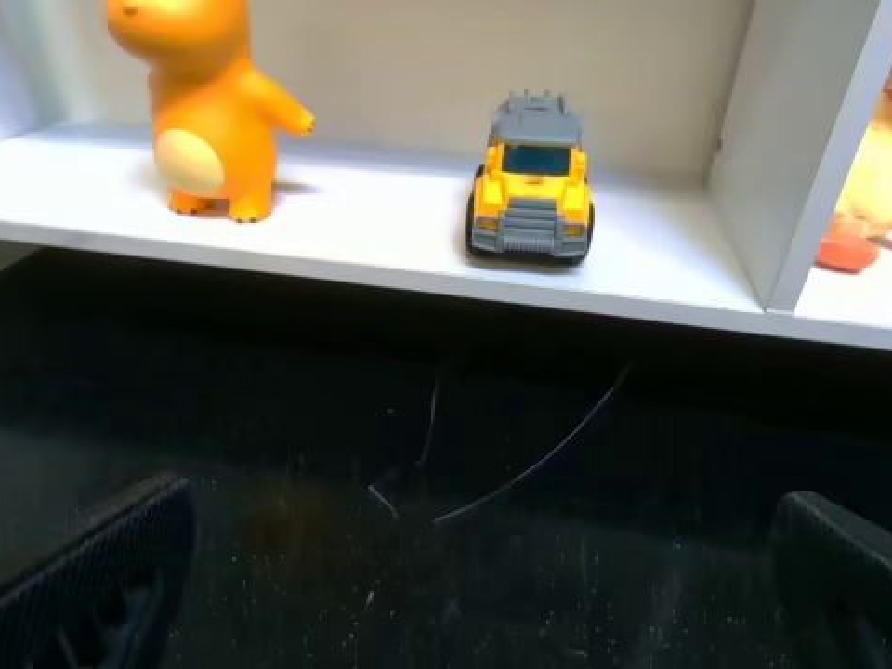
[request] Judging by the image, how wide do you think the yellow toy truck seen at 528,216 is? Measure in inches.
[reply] 2.1 inches
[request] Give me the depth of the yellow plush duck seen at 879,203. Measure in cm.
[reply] 31.8 centimeters, roughly.
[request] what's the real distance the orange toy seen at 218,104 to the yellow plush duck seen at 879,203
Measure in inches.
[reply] 13.9 inches or so.
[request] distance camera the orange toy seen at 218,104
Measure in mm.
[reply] Roughly 308 millimeters.
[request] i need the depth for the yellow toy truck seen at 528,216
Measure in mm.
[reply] Maybe 284 millimeters.
